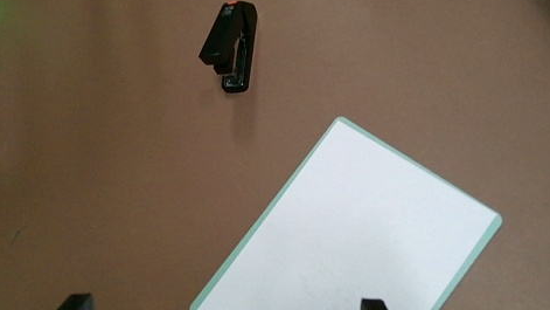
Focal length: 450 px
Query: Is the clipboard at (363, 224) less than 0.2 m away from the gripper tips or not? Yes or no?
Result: no
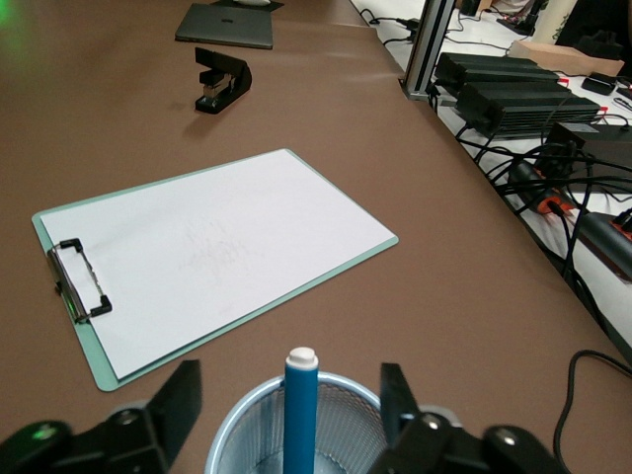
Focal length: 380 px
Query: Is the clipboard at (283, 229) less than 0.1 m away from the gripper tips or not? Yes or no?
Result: no
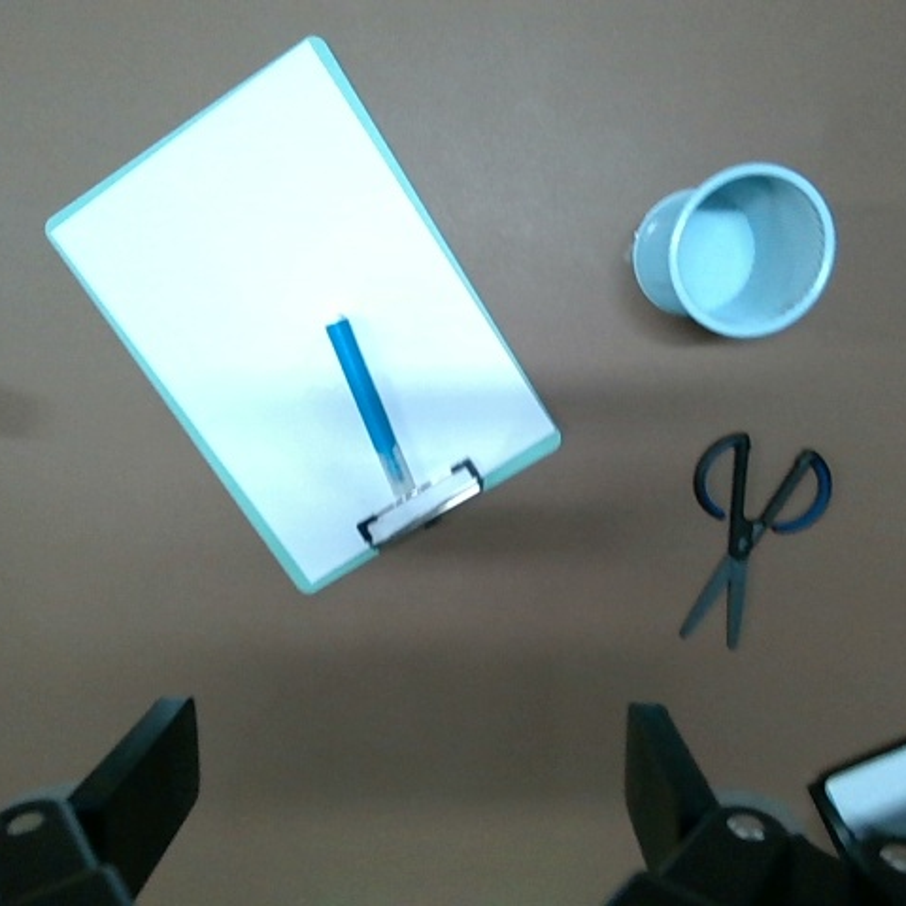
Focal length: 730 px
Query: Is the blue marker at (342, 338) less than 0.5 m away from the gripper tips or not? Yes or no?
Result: yes
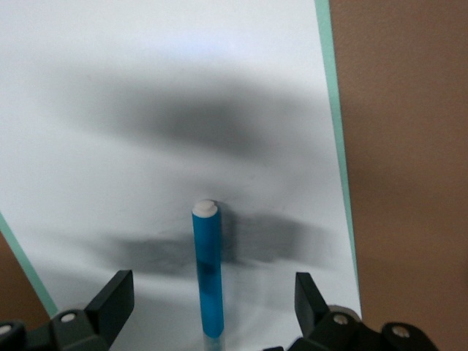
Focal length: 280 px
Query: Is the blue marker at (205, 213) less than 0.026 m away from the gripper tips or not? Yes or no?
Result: no
